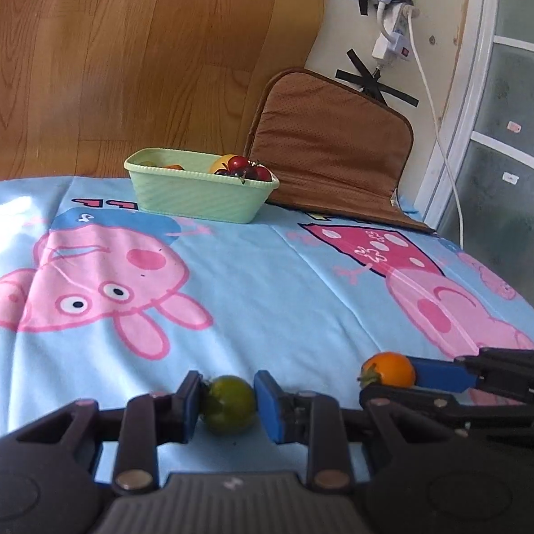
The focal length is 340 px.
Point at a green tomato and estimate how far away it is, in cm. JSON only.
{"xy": [229, 404], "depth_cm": 13.7}
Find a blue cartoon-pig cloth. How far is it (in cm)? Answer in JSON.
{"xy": [252, 280], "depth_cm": 26.7}
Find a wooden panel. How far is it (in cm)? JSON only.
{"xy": [81, 78], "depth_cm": 38.0}
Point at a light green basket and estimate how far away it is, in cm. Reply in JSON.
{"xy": [200, 186], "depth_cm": 32.7}
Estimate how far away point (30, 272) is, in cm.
21.4
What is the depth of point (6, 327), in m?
0.163
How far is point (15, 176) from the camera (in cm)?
40.8
